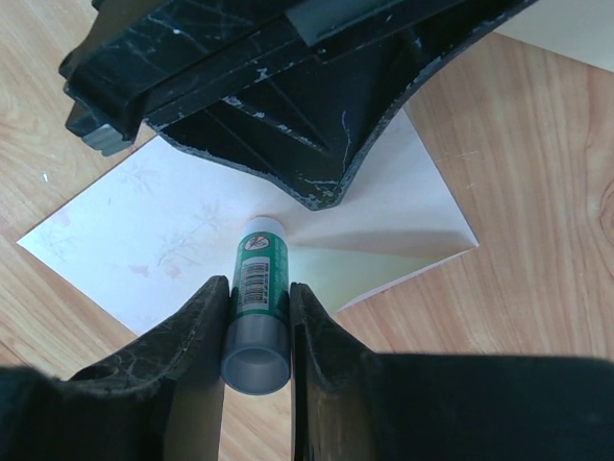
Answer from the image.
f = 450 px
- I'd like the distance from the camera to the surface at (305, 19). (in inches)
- approx. 2.7 inches
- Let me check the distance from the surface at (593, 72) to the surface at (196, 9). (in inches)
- approx. 5.6 inches
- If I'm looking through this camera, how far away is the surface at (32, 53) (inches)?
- approx. 5.7 inches
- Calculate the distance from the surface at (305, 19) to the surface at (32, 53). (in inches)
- approx. 4.8 inches
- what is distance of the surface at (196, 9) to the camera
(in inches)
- approx. 2.6 inches
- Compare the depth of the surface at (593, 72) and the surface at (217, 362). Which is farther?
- the surface at (593, 72)
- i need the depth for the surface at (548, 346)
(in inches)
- approx. 9.0 inches
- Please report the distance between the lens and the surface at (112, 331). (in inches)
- approx. 8.6 inches
